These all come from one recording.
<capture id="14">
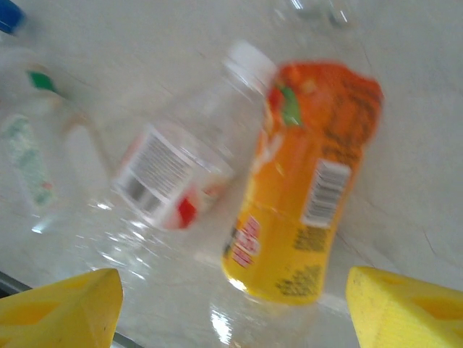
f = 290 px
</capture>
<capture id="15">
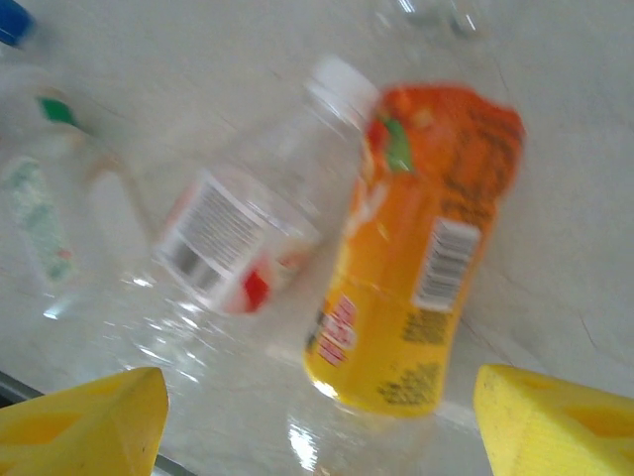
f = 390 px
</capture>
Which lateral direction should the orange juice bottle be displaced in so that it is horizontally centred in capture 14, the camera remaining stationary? Left.
